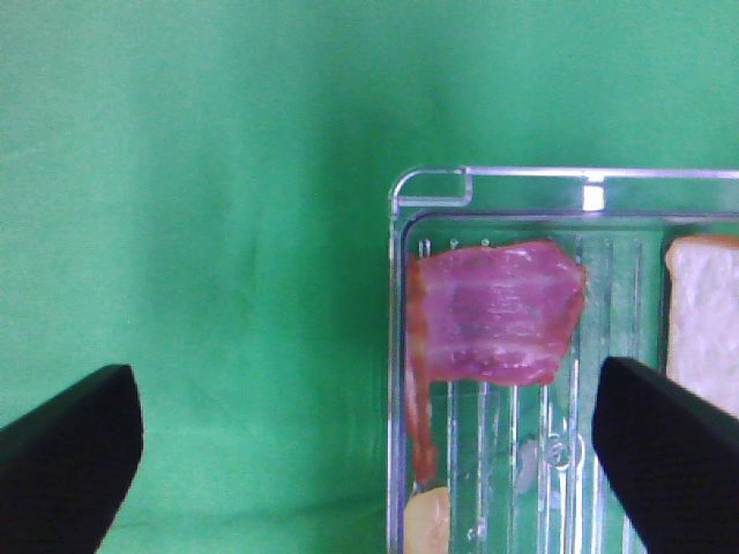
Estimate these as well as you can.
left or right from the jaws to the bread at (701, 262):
Right.
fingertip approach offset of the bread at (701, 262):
7.0 cm.
